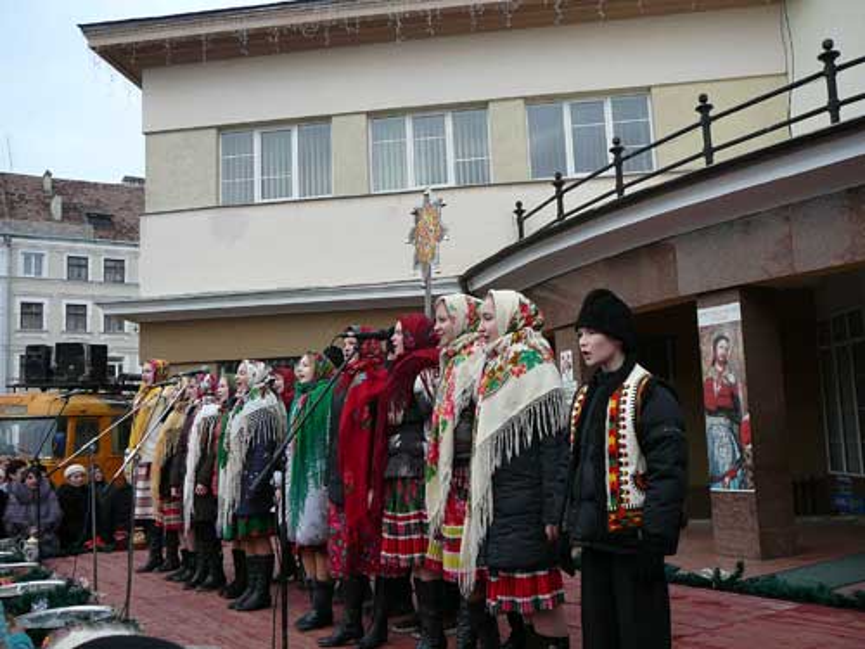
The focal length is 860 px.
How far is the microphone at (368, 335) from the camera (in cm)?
554.3
